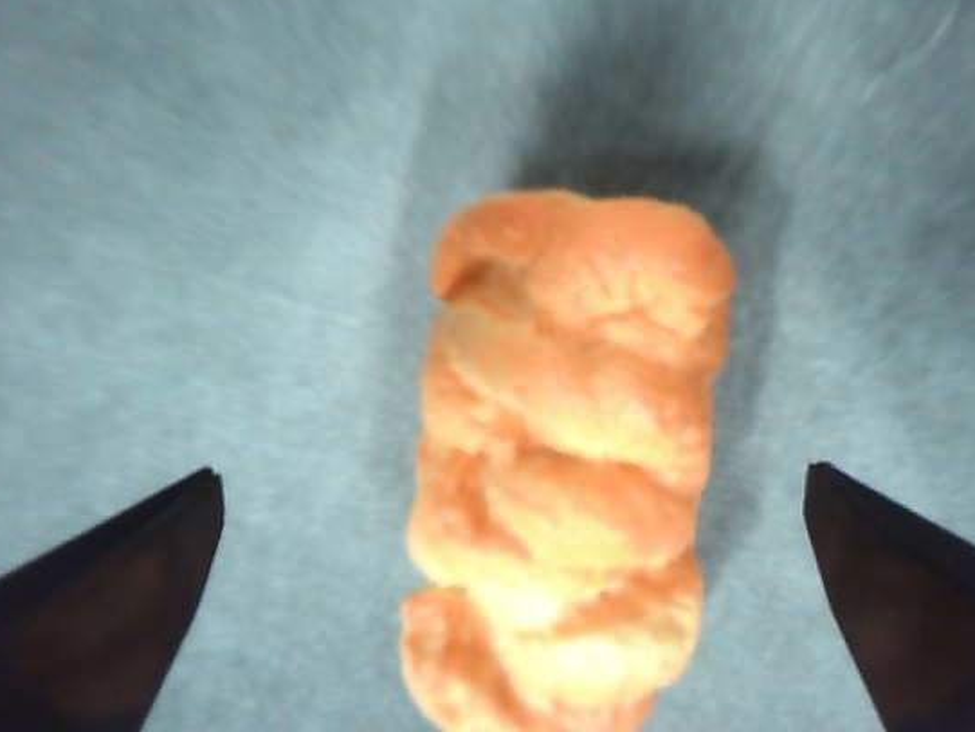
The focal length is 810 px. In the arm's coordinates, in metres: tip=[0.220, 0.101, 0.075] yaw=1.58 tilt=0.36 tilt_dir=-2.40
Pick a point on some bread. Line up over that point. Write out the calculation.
Bread: pixel (577, 354)
Where the gripper would land: (543, 458)
Gap right in the picture ≈ 0.005 m
Gap up in the picture ≈ 0.018 m
Picture right, in the arm's axes = (cos(yaw), sin(yaw)) = (cos(1.58), sin(1.58)) = (-0.009, 1.000)
Picture up, in the arm's axes = (-sin(yaw), cos(yaw)) = (-1.000, -0.009)
Move = gap right × picture right + gap up × picture up = 0.005 × (-0.009, 1.000) + 0.018 × (-1.000, -0.009) = (-0.018, 0.005) m
Goal = tip + move = (0.220, 0.101) + (-0.018, 0.005) = (0.202, 0.106) m
Distance to move = √((-0.018)² + 0.005²) = 0.019 m
Lined up to begin with (within 0.02 m)? 0.019 < 0.02, so yes
